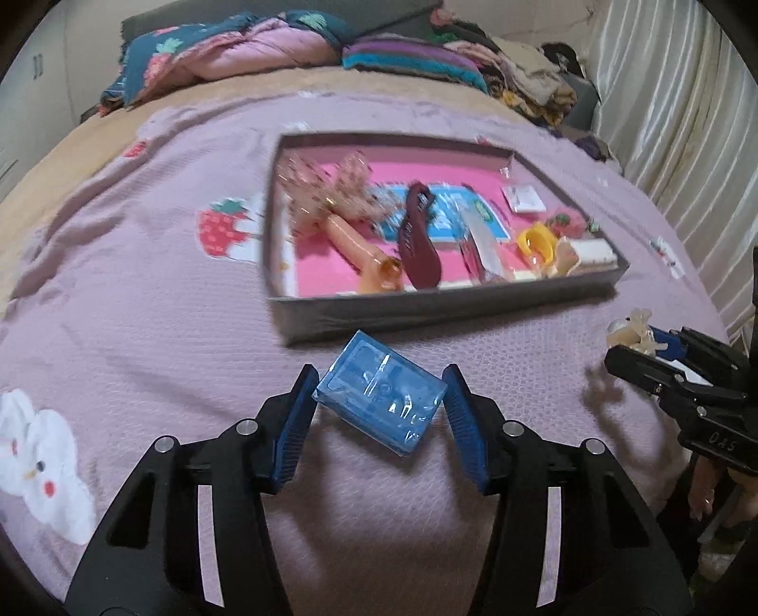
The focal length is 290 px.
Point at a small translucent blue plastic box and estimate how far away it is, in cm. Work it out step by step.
Location: (380, 392)
Edge pixels: (334, 363), (429, 423)
Size in pixels = √((429 - 334)² + (423 - 363)²) = 112 px
Actual size ≈ 4.0 cm
Depth = focal length · actual size / size in pixels = 290 · 4.0 / 112 = 10.4 cm
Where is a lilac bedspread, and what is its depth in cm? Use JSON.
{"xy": [132, 336], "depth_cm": 13.5}
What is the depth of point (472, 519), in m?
0.108
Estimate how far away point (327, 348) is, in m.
0.155
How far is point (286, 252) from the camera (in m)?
0.197
